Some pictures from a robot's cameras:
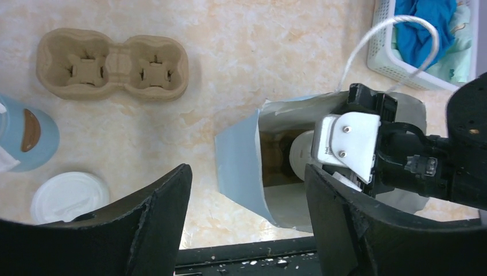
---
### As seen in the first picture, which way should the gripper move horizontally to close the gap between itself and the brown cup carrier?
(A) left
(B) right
(A) left

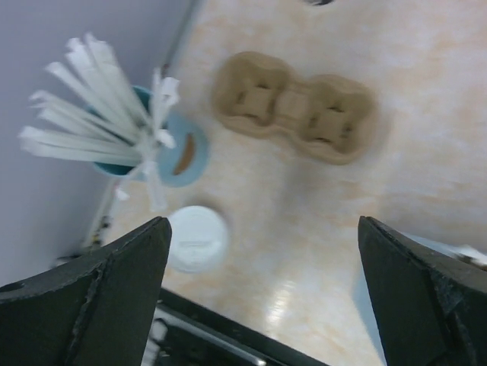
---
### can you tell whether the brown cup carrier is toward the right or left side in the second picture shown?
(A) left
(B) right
(B) right

